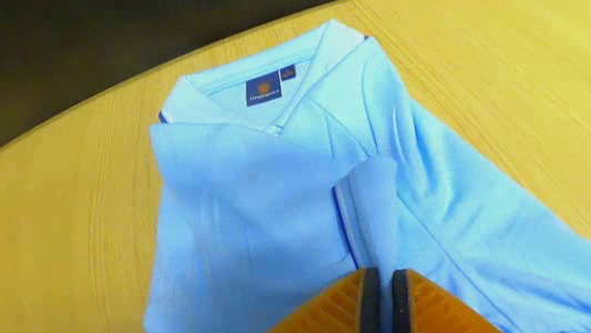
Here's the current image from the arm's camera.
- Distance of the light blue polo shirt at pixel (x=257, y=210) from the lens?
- 19.2 centimeters
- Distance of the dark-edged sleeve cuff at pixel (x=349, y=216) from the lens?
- 16.9 centimeters
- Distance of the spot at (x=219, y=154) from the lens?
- 22.0 centimeters
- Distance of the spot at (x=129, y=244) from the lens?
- 21.3 centimeters
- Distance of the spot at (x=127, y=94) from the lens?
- 31.6 centimeters
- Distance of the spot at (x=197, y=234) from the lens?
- 19.7 centimeters
